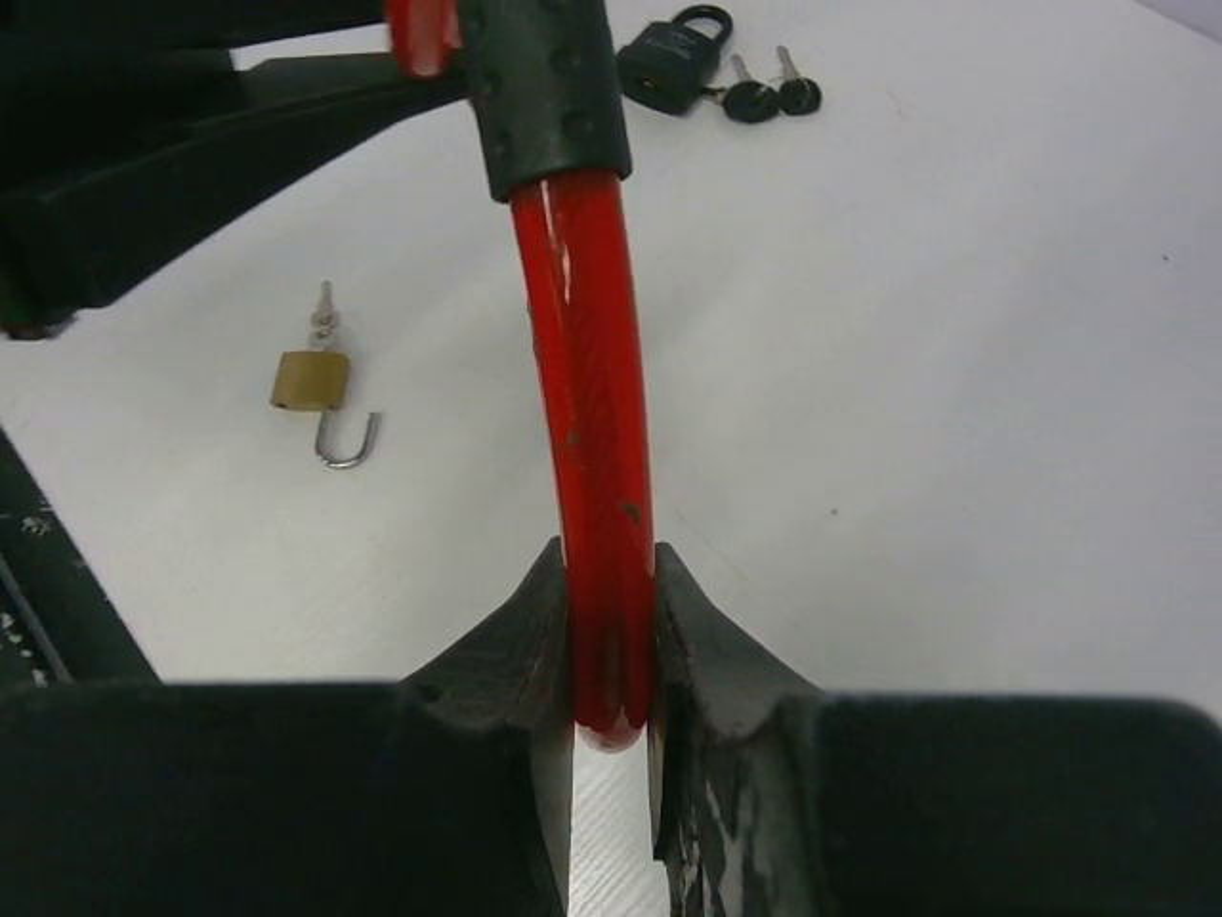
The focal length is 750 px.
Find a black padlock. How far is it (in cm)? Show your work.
Pixel: (669, 65)
Edge pixels: (642, 33), (711, 75)
Apparent size = sqrt((711 - 642)^2 + (75 - 33)^2) = 81 px
Real size: about 5.1 cm
Distance from the camera = focal length * real size / apparent size = 750 * 5.1 / 81 = 47.2 cm
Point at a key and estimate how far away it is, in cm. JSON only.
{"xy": [799, 94], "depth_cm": 46.1}
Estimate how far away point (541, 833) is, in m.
0.07
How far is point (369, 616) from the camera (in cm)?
36.1
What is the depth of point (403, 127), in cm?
48.6
